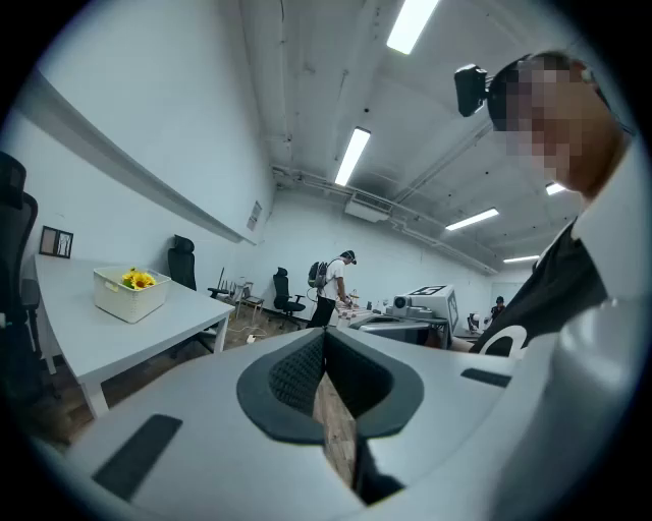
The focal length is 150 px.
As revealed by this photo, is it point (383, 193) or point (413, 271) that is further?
point (413, 271)

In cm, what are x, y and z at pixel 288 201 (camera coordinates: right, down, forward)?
(-86.6, -131.7, 356.3)

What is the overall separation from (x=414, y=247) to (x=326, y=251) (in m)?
2.424

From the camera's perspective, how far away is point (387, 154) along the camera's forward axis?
2.205 metres

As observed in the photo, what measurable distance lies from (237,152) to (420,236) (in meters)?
4.082

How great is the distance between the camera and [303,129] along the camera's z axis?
79.49 inches

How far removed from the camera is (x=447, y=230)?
3.677m

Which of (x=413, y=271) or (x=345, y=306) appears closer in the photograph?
(x=345, y=306)

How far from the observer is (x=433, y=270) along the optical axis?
385.7 centimetres

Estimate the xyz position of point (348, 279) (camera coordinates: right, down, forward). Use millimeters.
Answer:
(568, 544, 3524)

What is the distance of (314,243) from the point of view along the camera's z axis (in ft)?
11.590

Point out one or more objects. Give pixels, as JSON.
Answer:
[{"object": "basket", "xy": [130, 293]}]

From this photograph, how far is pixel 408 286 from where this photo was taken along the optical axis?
3.688m

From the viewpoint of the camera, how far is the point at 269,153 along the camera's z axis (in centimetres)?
244.7

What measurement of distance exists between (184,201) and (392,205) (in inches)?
134.62

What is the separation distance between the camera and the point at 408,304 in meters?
0.209

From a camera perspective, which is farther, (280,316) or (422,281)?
(422,281)

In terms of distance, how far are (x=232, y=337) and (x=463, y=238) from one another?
601.9 centimetres
